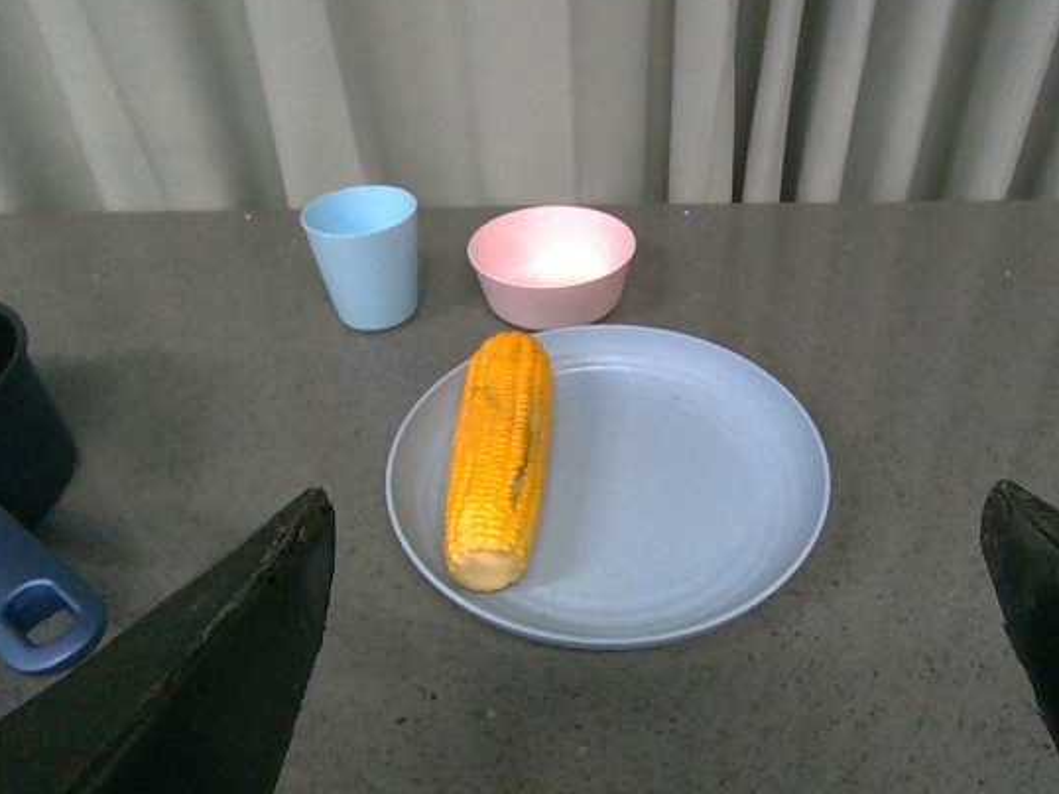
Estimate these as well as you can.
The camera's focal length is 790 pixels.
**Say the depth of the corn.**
37.3 centimeters.

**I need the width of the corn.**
4.6 centimeters.

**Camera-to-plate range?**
41.7 centimeters.

